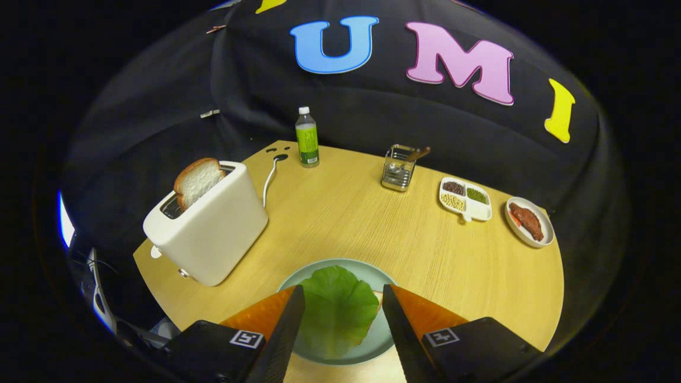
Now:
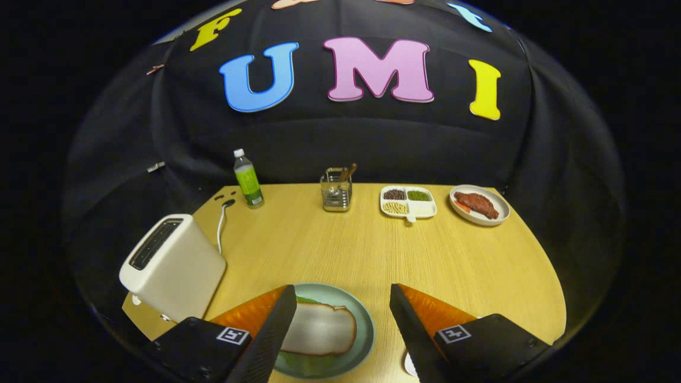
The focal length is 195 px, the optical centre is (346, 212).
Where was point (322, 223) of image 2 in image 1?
[376, 198]
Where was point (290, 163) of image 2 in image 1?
[355, 131]
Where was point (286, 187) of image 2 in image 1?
[345, 155]
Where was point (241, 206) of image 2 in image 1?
[293, 163]
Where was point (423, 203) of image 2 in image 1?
[480, 204]
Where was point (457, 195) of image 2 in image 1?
[512, 206]
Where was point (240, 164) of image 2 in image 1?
[303, 122]
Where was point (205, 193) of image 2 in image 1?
[257, 144]
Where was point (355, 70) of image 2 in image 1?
[438, 55]
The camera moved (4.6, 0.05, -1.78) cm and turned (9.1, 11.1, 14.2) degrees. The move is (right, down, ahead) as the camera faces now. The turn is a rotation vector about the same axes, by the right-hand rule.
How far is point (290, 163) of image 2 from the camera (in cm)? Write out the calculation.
Same point in image 1: (355, 131)
Lens distortion: too large to triangulate
Estimated depth ≈ 69.3 cm
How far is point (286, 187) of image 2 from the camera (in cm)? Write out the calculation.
Same point in image 1: (345, 155)
Lens distortion: too large to triangulate
Estimated depth ≈ 70.1 cm
